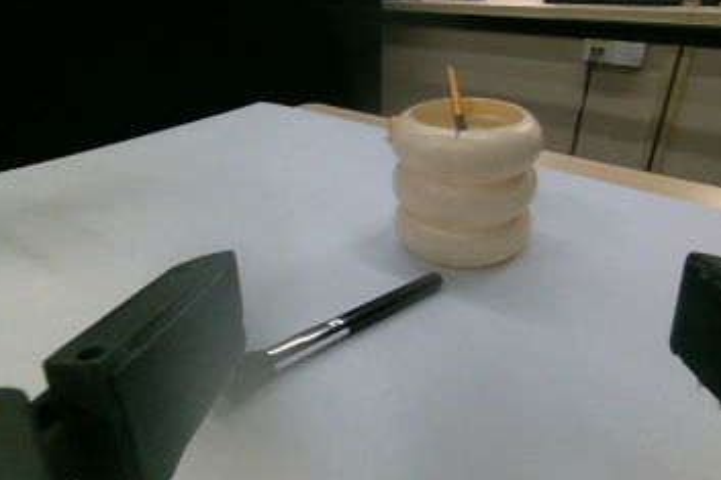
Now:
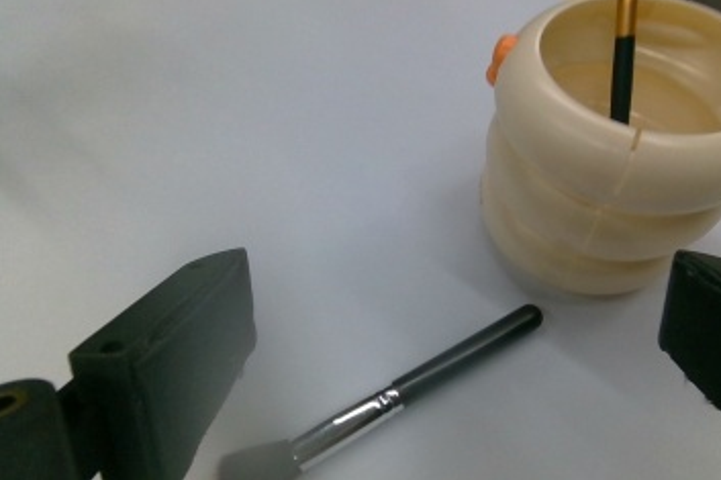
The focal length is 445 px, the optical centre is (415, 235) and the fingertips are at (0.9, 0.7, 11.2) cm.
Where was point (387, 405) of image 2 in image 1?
[337, 327]
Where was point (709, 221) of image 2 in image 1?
[527, 186]
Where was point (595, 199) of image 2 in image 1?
[448, 174]
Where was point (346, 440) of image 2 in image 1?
[308, 348]
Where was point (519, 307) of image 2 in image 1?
[426, 274]
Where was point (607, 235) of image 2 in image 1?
[465, 202]
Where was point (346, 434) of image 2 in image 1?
[308, 344]
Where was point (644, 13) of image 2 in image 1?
[469, 109]
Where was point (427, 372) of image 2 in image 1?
[364, 311]
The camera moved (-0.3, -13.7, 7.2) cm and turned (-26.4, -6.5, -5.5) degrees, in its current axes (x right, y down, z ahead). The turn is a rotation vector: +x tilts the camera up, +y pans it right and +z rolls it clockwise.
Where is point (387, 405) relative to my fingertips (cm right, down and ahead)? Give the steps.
Same point in image 1: (337, 327)
Lens distortion: small
Corrected for the turn = (337, 327) rotated by (26.4, 6.5, 5.5) degrees = (390, 113)
Shift in y = 113 - 405 = -292 px
Pixels from centre = 113 - 235 = -122 px
Depth = (focal length · move down - pixels from centre · move ahead) / shift = (445 · (-13.7) - (-122) · 7.2) / (-292) = (-6096.5 - (-878.4)) / (-292) = -5218.1 / (-292) = 17.9 cm
Right of the camera = (x - centre x) · depth / focal length = (387 - 415) · 17.9 / 445 = -1.1 cm
Down from the camera = (y - centre y) · depth / focal length = (405 - 235) · 17.9 / 445 = 6.8 cm
Offset = (right, down, depth) - fingertips = (-1.1, 6.8, 17.9) - (0.9, 0.7, 11.2) = (-2.0, 6.1, 6.7) cm
Would the fingertips close on that exact spot? no
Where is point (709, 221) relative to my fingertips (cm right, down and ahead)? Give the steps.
Same point in image 1: (527, 186)
Lens distortion: small
Corrected for the turn = (527, 186) rotated by (26.4, 6.5, 5.5) degrees = (625, -40)
Shift in y = -40 - 221 = -261 px
Pixels from centre = -40 - 235 = -275 px
Depth = (focal length · move down - pixels from centre · move ahead) / shift = (445 · (-13.7) - (-275) · 7.2) / (-261) = (-6096.5 - (-1980)) / (-261) = -4116.5 / (-261) = 15.8 cm
Right of the camera = (x - centre x) · depth / focal length = (709 - 415) · 15.8 / 445 = 10.4 cm
Down from the camera = (y - centre y) · depth / focal length = (221 - 235) · 15.8 / 445 = -0.5 cm
Offset = (right, down, depth) - fingertips = (10.4, -0.5, 15.8) - (0.9, 0.7, 11.2) = (9.5, -1.2, 4.6) cm
Would the fingertips close on that exact spot? no
